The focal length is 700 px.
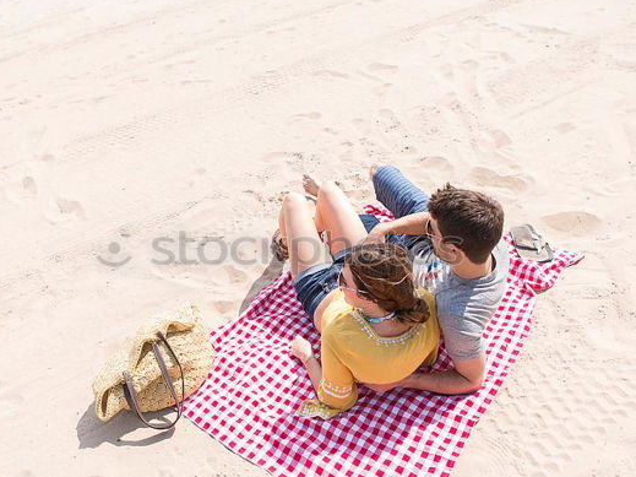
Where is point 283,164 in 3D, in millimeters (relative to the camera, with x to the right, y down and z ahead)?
(-300, -638, 6046)

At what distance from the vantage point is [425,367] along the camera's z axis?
155 inches

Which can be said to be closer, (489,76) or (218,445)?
(218,445)

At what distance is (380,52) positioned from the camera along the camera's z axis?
7496 mm

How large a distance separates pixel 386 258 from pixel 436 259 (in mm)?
933

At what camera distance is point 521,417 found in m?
3.89

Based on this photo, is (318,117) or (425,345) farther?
(318,117)

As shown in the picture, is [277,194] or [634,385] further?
[277,194]

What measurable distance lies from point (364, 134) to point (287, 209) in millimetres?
2016

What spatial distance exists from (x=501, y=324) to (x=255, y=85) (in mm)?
3811

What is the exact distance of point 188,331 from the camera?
406 centimetres

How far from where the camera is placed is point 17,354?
4401 mm

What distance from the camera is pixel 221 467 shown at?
3722mm

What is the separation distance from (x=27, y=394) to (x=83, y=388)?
0.34m

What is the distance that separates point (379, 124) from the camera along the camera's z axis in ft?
21.1

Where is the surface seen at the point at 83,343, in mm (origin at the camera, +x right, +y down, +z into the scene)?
(-1541, 694, 4491)

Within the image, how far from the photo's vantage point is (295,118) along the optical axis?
6585 millimetres

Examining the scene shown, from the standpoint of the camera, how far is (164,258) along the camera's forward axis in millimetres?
5192

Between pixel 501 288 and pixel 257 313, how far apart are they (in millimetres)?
1630

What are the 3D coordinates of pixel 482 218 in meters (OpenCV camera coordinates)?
(0.78, -0.09, 3.36)

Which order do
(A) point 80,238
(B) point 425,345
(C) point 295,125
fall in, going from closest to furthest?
(B) point 425,345, (A) point 80,238, (C) point 295,125

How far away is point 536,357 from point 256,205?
2.48 meters

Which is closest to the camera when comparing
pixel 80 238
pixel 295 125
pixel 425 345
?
pixel 425 345
